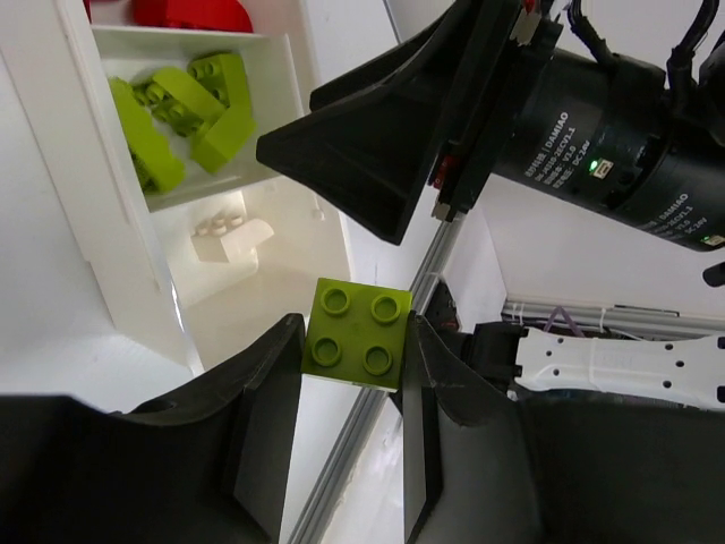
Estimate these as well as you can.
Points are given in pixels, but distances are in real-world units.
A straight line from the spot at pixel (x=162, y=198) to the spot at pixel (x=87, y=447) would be 252 mm long.
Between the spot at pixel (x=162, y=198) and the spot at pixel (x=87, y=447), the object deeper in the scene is the spot at pixel (x=162, y=198).
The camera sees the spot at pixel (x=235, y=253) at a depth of 307 mm.
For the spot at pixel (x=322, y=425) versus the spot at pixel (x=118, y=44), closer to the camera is the spot at pixel (x=118, y=44).
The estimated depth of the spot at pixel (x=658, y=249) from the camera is 682 mm.
